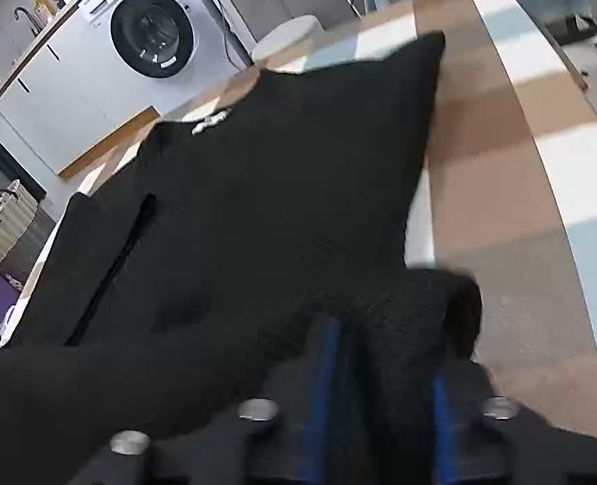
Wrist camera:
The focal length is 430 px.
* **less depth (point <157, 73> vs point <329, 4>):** point <329, 4>
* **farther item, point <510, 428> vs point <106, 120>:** point <106, 120>
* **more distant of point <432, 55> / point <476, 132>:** point <432, 55>
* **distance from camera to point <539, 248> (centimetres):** 19
